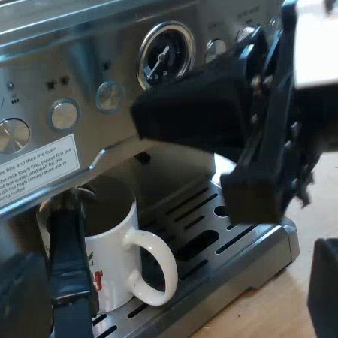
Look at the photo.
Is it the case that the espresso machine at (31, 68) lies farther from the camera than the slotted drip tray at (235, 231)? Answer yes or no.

no

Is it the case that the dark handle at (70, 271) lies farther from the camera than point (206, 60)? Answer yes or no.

no

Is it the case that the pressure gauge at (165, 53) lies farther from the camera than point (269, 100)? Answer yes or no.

yes

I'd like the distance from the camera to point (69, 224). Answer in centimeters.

28.1 cm

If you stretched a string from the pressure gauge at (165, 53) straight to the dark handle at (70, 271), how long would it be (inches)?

5.4 in

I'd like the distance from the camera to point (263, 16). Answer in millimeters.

314 mm

